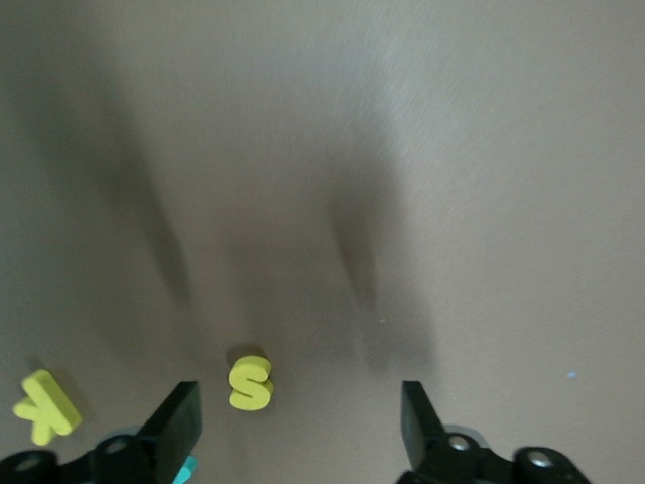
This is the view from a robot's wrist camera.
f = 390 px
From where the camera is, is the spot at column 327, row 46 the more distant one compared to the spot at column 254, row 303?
nope

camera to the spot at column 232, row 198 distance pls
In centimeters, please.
17.0

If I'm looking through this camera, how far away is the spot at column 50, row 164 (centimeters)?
16.9

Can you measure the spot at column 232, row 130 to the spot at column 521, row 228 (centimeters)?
13.1

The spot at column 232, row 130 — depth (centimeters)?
16.4

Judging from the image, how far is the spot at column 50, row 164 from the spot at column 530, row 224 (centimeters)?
21.1

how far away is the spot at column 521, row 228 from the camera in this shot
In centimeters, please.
16.9

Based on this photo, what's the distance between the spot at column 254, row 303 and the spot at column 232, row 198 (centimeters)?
4.9

